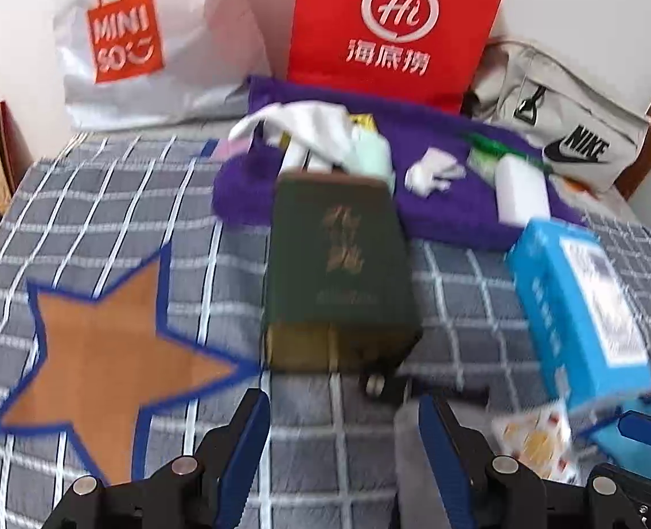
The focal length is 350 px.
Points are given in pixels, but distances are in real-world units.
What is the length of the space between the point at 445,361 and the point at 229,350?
0.466 ft

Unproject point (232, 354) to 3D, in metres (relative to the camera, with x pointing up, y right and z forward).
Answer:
(-0.053, -0.057, 0.203)

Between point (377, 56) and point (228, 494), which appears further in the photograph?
point (377, 56)

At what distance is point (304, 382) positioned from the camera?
20.0 cm

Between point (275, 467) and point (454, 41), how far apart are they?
447mm

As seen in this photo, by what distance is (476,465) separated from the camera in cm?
6.9

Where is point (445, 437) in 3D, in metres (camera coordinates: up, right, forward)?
(-0.045, 0.032, 0.081)

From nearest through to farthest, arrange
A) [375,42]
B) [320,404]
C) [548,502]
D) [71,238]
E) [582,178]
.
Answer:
[548,502] → [320,404] → [71,238] → [375,42] → [582,178]

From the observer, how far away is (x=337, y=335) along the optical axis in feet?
0.55

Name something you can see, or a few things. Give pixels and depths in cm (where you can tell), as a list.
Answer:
- purple blanket (441, 208)
- dark green box (339, 276): 17.6 cm

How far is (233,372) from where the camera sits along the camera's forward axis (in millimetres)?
197

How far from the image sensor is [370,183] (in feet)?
0.76

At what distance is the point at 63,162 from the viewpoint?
0.29 m

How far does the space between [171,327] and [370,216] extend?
142mm

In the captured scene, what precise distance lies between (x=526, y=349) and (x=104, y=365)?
0.30 meters

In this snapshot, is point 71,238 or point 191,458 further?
point 71,238

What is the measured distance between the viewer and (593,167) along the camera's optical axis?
421mm

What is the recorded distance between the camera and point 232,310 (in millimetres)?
221
